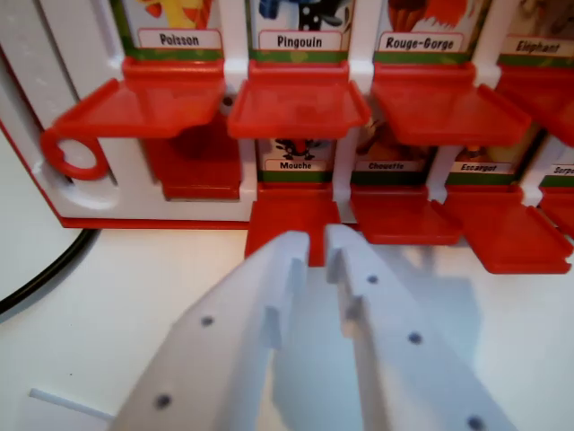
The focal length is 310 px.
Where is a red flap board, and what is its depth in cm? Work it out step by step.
Position in the image: (433, 105)
Edge pixels: (380, 105), (512, 105)
Size in pixels = 512 - 380 = 132 px
Real size ≈ 2.7 cm
Distance = focal length · real size / size in pixels = 310 · 2.7 / 132 = 6.3 cm
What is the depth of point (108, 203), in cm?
11.0
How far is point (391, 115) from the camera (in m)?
0.06
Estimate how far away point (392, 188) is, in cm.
10.6
